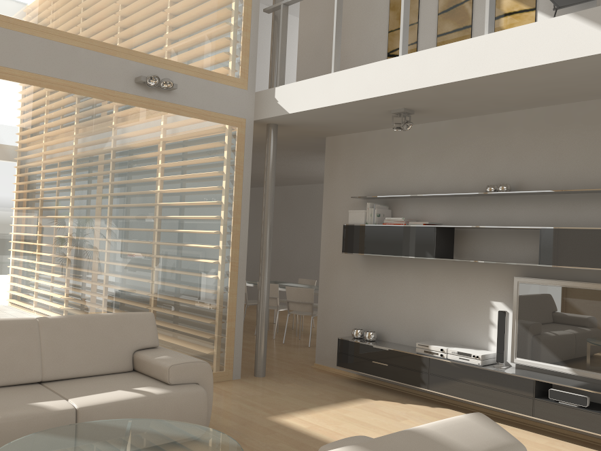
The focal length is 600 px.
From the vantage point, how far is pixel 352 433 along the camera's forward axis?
4.61m

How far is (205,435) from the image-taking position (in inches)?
130

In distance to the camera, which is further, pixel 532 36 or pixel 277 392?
pixel 277 392

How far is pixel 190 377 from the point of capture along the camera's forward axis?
4247mm

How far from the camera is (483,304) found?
5.43 metres

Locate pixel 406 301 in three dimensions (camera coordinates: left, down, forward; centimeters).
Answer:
(-108, 76, 608)

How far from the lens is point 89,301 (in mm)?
5226

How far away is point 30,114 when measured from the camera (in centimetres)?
489

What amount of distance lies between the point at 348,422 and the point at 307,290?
11.8 ft

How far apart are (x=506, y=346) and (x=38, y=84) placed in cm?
445

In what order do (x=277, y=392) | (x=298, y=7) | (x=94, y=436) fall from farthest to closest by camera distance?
(x=298, y=7), (x=277, y=392), (x=94, y=436)

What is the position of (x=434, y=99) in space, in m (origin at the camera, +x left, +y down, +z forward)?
(-1.13, -1.06, 5.05)

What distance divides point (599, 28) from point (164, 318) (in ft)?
14.0

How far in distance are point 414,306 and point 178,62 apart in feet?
10.8

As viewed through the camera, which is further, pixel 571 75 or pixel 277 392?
pixel 277 392

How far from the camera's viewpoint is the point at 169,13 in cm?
570

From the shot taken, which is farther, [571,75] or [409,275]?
[409,275]

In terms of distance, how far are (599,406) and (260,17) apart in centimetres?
794

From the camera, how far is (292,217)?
13.4m

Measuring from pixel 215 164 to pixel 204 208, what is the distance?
1.50 feet

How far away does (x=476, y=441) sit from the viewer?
2013 millimetres

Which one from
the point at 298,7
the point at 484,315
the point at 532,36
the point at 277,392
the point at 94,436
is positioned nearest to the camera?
the point at 94,436

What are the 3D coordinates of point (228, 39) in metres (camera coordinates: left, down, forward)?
(0.73, -1.88, 6.14)
